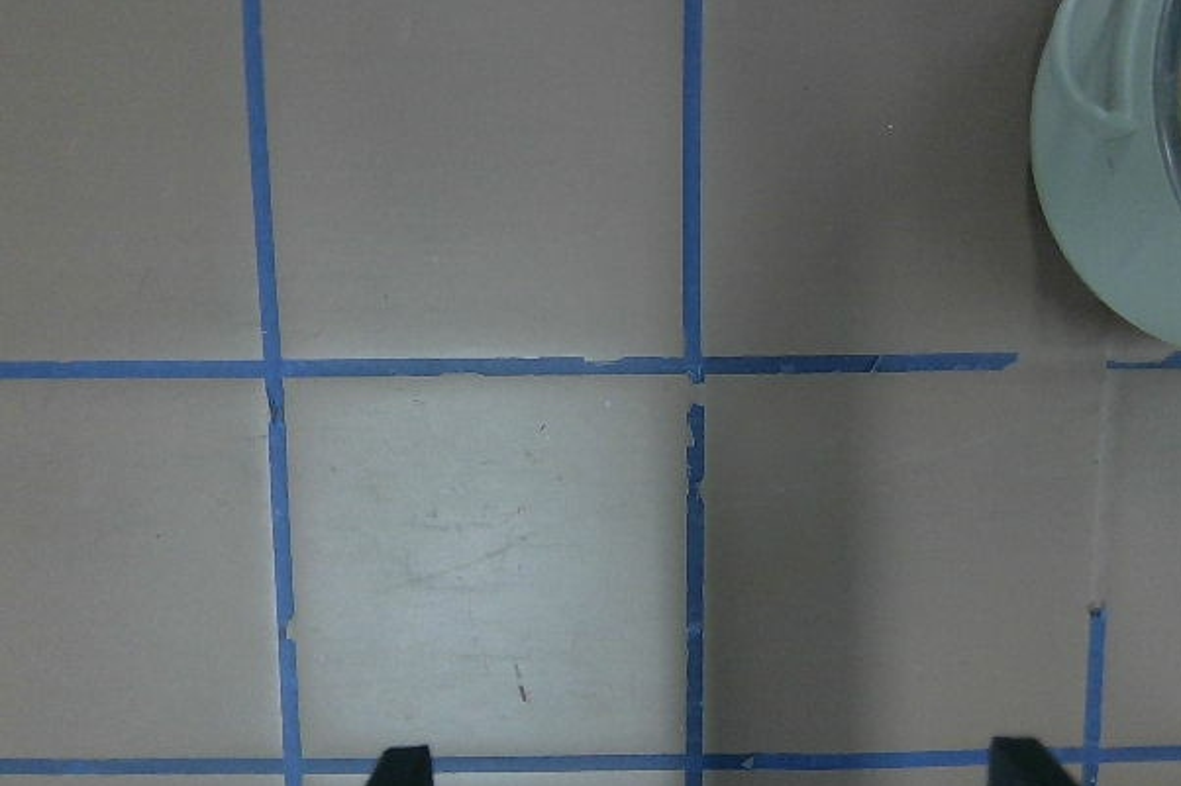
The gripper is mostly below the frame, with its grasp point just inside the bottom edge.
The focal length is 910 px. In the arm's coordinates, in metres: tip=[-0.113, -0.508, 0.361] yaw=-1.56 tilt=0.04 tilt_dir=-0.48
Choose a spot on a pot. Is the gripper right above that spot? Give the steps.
Pot: at (1119, 200)
Where the gripper would land: (647, 487)
Gap right in the picture ≈ 0.226 m
Gap up in the picture ≈ 0.146 m
Picture right, in the arm's axes = (cos(yaw), sin(yaw)) = (cos(-1.56), sin(-1.56)) = (0.011, -1.000)
Picture up, in the arm's axes = (-sin(yaw), cos(yaw)) = (1.000, 0.011)
Move = gap right × picture right + gap up × picture up = 0.226 × (0.011, -1.000) + 0.146 × (1.000, 0.011) = (0.148, -0.224) m
New position = tip + move = (-0.113, -0.508) + (0.148, -0.224) = (0.035, -0.732) m
Length of the move = √(0.148² + (-0.224)²) = 0.268 m
Lined up (within 0.02 m)? 0.268 ≥ 0.02, so no
